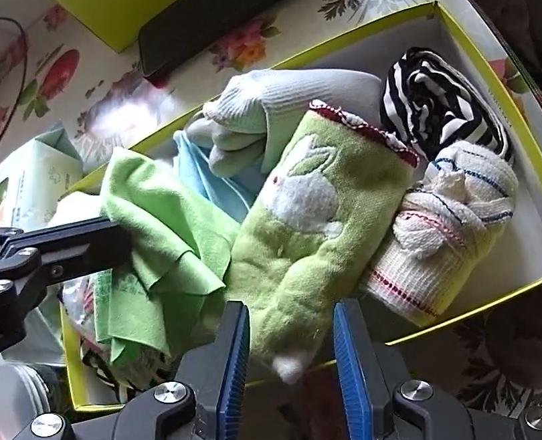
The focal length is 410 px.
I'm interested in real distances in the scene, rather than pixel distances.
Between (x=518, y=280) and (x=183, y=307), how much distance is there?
153mm

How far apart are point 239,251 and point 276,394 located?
0.278ft

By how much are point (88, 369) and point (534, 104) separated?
1.000 feet

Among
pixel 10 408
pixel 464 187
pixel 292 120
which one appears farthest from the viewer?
pixel 10 408

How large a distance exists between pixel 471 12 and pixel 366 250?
0.547 ft

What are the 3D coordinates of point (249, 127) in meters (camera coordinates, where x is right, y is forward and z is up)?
(-0.010, 0.188, 0.043)

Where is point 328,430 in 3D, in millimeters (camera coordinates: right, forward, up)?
(28, 187, -106)

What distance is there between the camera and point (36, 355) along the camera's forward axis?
0.841ft

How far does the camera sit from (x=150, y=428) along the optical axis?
0.227 ft

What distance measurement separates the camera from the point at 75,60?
0.398 meters

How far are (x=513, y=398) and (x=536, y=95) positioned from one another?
0.155 meters

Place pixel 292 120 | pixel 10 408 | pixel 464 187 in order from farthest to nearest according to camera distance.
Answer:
pixel 10 408 > pixel 292 120 > pixel 464 187

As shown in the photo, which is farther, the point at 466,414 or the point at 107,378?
the point at 107,378

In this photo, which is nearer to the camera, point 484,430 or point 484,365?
point 484,430

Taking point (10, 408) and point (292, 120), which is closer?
point (292, 120)

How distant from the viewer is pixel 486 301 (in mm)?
169

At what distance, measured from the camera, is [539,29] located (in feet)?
1.150

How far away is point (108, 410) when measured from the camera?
0.210 meters

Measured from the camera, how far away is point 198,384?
0.280 feet

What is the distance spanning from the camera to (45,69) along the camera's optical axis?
431 mm

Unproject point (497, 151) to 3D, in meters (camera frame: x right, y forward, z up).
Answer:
(0.104, 0.168, 0.031)

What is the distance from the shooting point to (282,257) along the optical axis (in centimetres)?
17.2

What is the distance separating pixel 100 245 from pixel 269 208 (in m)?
0.073
